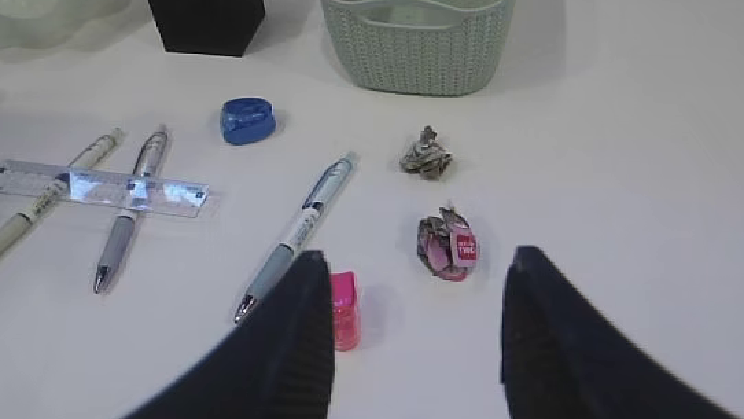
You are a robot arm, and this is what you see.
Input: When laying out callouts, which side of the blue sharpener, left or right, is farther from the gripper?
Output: Left.
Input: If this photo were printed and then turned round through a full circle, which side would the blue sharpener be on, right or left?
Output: Left.
